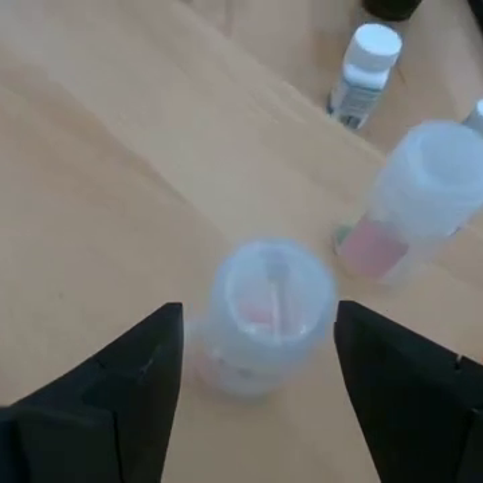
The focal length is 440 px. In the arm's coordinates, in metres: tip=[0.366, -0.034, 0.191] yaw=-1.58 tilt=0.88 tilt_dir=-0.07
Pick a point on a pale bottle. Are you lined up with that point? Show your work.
Pale bottle: at (263, 315)
Spot straight below the gripper: (258, 317)
Gap right in the image: about 0.000 m
Gap up in the image: about -0.002 m
Image right, in the arm's axes = (cos(yaw), sin(yaw)) = (cos(-1.58), sin(-1.58)) = (-0.009, -1.000)
Image up, in the arm's axes = (-sin(yaw), cos(yaw)) = (1.000, -0.009)
Move = gap right * image right + gap up * image up = 0.000 * (-0.009, -1.000) + (-0.002) * (1.000, -0.009) = (-0.002, 0.000) m
New position = tip + move = (0.366, -0.034) + (-0.002, 0.000) = (0.364, -0.034) m
Length of the move = sqrt((-0.002)^2 + 0.000^2) = 0.002 m
Lined up (within 0.02 m)? 0.002 < 0.02, so yes
